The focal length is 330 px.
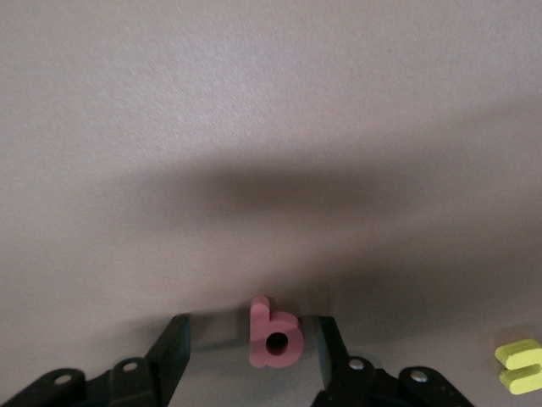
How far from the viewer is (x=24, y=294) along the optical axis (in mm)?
147

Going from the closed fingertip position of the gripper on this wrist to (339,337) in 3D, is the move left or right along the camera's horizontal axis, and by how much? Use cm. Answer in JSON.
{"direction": "right", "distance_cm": 3.7}

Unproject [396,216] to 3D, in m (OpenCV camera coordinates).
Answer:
(0.056, 0.004, 0.150)

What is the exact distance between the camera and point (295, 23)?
0.433 feet

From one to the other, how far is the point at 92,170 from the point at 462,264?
174 mm

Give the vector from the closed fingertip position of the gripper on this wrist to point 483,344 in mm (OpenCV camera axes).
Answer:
(117, 8, 1)

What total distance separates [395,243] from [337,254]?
0.028m

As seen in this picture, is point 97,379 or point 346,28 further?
point 346,28

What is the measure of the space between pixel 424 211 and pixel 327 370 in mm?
82

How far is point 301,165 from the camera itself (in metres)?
0.143

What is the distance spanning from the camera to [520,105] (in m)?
0.143

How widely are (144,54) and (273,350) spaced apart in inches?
5.54

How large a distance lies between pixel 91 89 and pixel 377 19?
120mm

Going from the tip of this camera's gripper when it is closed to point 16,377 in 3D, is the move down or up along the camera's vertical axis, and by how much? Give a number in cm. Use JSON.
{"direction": "down", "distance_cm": 1.8}

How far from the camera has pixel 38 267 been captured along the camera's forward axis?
0.145m

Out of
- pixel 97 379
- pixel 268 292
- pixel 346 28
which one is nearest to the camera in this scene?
pixel 97 379

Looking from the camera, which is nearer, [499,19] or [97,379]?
[97,379]

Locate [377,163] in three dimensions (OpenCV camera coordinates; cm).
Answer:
(4.6, -1.9, 14.5)

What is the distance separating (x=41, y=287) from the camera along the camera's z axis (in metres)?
0.147

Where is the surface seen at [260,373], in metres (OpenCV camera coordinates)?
(-0.007, 0.082, 0.162)

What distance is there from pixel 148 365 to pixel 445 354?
14.2 cm

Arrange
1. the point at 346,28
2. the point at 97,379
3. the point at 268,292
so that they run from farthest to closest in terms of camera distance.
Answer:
the point at 268,292, the point at 346,28, the point at 97,379

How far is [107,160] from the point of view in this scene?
13.8 centimetres

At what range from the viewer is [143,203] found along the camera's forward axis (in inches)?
5.60

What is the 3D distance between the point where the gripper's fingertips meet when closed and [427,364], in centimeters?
9.0

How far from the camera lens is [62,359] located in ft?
0.506
